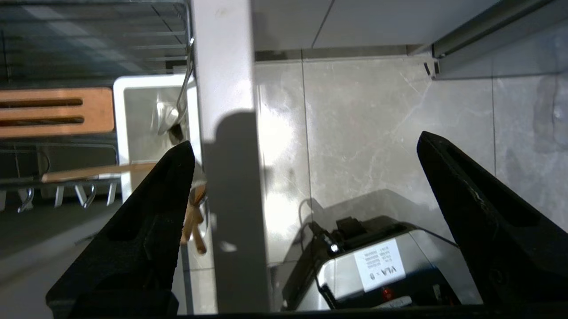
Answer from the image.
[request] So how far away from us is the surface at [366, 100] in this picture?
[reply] About 86.7 cm.
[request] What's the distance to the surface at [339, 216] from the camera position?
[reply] About 88.8 cm.
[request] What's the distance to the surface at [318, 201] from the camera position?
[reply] About 88.2 cm.
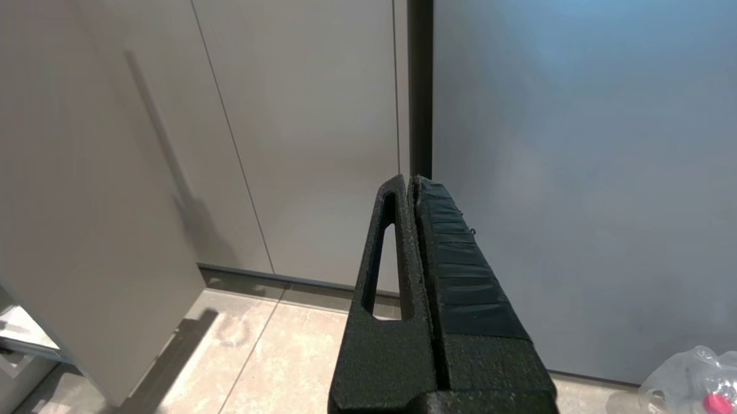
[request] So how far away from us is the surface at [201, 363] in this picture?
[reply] About 93.5 cm.
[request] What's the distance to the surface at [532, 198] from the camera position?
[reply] About 58.9 cm.
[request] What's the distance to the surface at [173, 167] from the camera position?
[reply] About 86.9 cm.
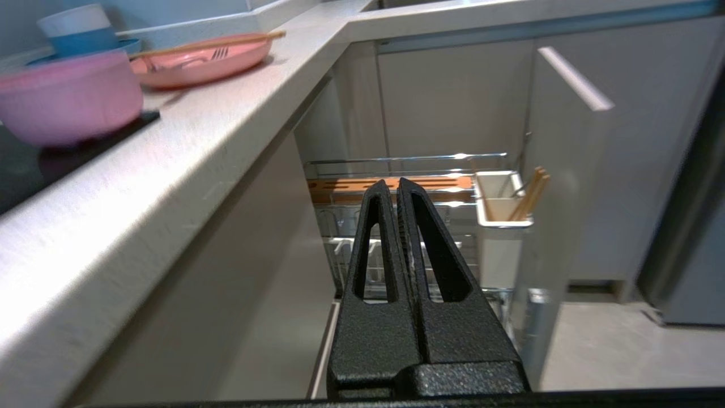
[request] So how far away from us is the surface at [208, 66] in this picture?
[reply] About 43.5 cm.
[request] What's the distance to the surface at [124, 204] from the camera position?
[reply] About 22.1 cm.
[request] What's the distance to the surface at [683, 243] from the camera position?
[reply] About 87.8 cm.
